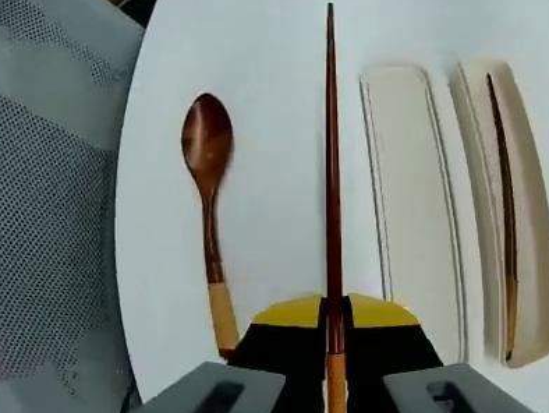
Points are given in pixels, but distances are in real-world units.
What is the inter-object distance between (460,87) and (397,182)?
9.7 cm

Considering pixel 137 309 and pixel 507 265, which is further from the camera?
pixel 137 309

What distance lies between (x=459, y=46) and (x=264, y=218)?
0.224 metres

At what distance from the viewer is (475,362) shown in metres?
0.152

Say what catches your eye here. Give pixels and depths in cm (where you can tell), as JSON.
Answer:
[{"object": "flat pale tray", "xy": [413, 212], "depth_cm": 17.9}, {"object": "wooden spoon", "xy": [208, 204], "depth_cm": 19.8}, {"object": "deeper tray", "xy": [524, 216], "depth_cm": 15.2}, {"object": "dark chopstick", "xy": [330, 173]}]

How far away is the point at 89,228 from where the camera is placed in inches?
8.86

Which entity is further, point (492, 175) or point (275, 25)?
point (275, 25)

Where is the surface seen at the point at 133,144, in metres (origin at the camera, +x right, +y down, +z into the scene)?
(-0.122, -0.047, 0.225)

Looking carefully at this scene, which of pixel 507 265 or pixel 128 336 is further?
pixel 128 336

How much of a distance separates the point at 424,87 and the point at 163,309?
258mm

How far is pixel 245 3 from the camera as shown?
0.238m

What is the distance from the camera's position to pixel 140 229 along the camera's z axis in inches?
8.26

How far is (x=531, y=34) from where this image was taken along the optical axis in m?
0.183

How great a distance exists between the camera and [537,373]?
137 millimetres

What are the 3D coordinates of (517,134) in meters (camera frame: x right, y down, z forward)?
(0.179, -0.048, 0.159)

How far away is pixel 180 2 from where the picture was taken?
0.838 feet

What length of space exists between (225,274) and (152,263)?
58 mm

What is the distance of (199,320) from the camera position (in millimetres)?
191
